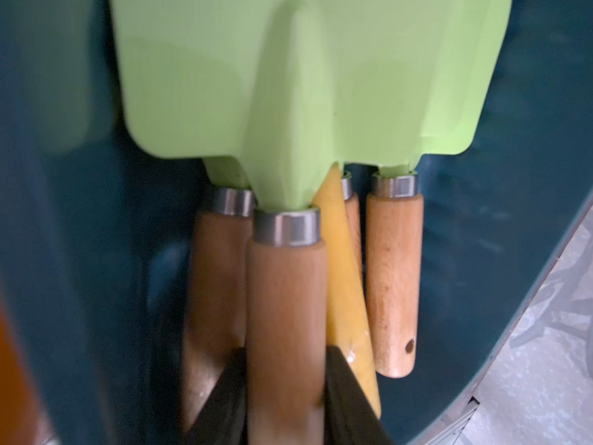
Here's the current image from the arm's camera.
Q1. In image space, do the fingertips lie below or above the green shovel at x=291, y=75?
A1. below

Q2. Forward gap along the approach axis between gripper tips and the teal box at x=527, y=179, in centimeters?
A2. 4.7 cm

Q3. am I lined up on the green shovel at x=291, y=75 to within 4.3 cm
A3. no

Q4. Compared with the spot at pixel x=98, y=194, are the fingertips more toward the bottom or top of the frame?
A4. bottom

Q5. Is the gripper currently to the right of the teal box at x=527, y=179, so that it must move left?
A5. no

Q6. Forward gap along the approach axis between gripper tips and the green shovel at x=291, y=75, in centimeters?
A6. 0.6 cm

